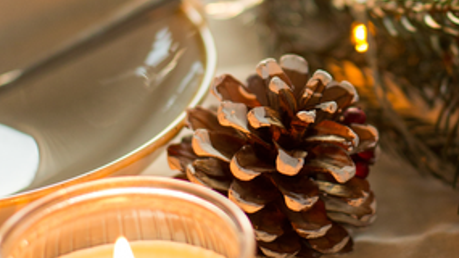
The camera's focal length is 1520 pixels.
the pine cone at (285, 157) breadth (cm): 5.8
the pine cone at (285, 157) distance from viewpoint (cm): 40.1
